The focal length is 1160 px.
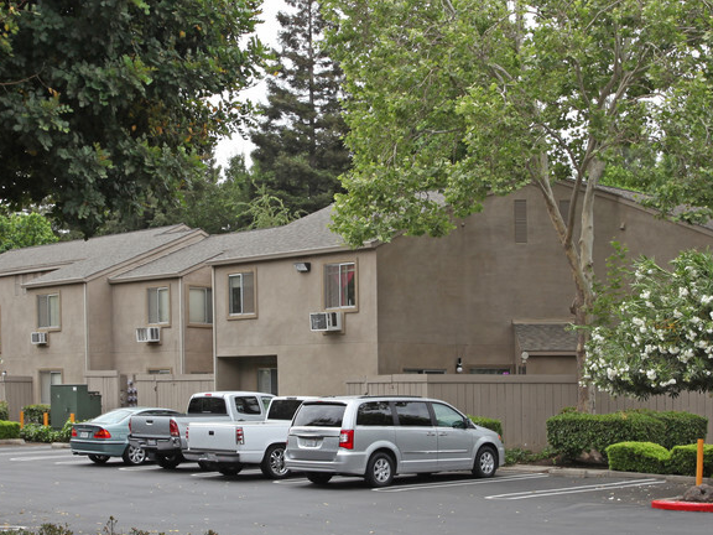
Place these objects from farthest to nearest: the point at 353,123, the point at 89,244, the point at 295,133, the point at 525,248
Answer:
the point at 295,133
the point at 89,244
the point at 525,248
the point at 353,123

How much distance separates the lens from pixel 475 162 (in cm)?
2573

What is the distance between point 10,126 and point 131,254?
36.7 meters

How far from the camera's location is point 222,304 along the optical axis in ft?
124

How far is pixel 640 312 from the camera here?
20188 millimetres

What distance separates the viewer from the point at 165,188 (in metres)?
12.7

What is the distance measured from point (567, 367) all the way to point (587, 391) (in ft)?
18.2

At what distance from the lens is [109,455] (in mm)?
28325

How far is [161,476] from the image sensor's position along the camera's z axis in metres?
25.6

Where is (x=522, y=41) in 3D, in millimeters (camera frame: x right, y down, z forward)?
(3958, -5352, 27464)

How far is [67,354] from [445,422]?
25.5m

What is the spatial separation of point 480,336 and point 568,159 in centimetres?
746

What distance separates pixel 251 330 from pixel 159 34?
2470 centimetres

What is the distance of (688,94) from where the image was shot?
24524 millimetres

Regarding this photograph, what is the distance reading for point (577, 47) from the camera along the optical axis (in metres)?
24.8

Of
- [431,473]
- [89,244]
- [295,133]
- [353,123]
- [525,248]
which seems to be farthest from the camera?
[295,133]

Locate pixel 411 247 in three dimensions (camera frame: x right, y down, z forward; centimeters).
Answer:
(157, -57, 3281)

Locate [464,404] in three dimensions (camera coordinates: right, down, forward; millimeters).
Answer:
(2803, 3537, 29714)

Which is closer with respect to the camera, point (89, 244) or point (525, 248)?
point (525, 248)

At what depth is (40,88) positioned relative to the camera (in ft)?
37.8

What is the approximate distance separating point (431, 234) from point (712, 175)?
6812 millimetres

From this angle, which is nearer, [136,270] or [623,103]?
[623,103]

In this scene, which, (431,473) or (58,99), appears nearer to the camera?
(58,99)
